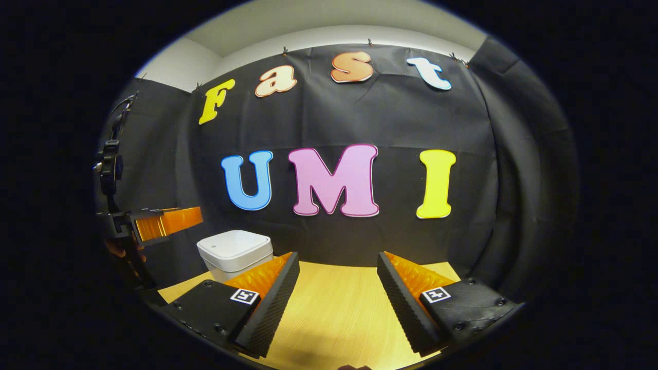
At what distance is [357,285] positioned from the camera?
55.3cm

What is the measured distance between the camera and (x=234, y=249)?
1.168ft

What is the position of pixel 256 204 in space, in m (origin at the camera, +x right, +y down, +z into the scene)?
(-0.342, 0.073, 0.688)

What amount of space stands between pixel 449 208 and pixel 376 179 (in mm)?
349

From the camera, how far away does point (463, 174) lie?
0.512 meters

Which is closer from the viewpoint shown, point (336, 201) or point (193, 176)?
point (336, 201)

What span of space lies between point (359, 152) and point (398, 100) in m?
0.317

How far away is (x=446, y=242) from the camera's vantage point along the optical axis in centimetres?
56.2

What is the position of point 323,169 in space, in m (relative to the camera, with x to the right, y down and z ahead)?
(-0.031, -0.088, 0.607)

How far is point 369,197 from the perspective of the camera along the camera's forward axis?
589 mm

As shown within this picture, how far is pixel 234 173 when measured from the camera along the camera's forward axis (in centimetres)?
68.6

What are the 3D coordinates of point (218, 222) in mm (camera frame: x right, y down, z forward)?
(-638, 209, 745)

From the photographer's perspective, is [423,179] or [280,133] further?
[280,133]

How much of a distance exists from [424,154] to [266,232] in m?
0.793

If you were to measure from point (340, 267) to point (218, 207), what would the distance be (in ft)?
2.390

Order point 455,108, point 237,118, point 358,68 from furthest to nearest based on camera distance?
point 237,118 → point 358,68 → point 455,108

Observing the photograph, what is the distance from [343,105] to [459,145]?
52.6cm

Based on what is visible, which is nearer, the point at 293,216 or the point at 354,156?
the point at 354,156

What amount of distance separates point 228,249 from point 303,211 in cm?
35.3

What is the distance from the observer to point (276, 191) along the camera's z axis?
0.663 m

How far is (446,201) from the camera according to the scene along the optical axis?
21.22 inches

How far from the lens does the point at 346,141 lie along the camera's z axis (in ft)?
1.923

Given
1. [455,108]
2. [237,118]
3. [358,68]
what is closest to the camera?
[455,108]
